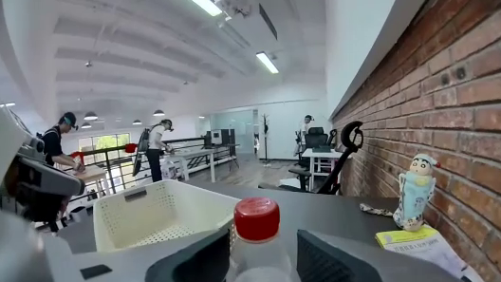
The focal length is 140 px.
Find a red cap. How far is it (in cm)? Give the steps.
Location: (256, 215)
Endpoints: (234, 219), (279, 219)
Size in the image = 279 - 234 = 45 px
Real size ~ 3.0 cm
Depth = focal length * real size / size in the image = 140 * 3.0 / 45 = 9.3 cm
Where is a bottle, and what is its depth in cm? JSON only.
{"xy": [259, 233], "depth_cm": 8.7}
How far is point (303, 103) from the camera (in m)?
4.539
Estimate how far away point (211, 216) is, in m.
0.344
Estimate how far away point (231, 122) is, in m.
5.797
